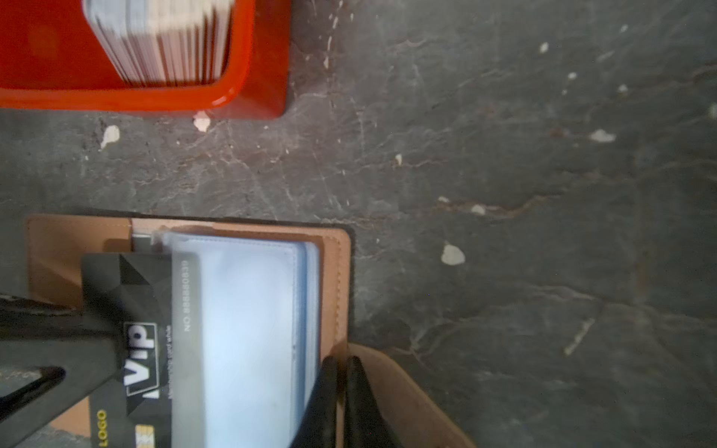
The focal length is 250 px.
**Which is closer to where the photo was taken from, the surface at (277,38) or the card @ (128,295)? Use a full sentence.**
When the surface at (277,38) and the card @ (128,295) are compared by distance to the camera, the closer is the surface at (277,38).

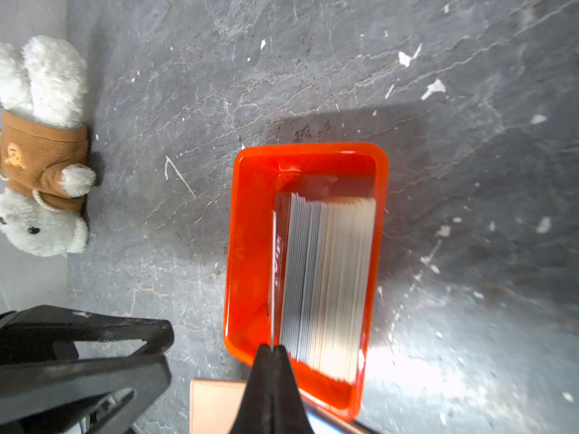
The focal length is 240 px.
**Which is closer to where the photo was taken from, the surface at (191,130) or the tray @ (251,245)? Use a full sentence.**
When the surface at (191,130) and the tray @ (251,245) are compared by distance to the camera, the closer is the tray @ (251,245).

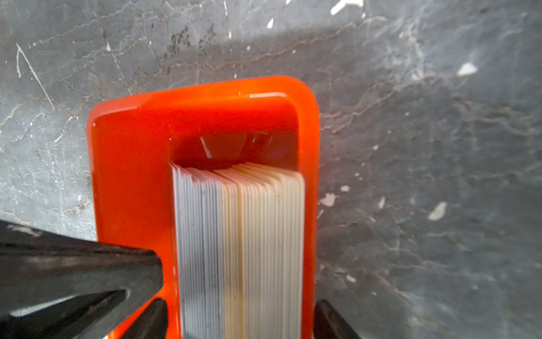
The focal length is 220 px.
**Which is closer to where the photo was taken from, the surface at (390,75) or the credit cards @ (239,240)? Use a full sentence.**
When the surface at (390,75) and the credit cards @ (239,240) are compared by distance to the camera, the closer is the credit cards @ (239,240).

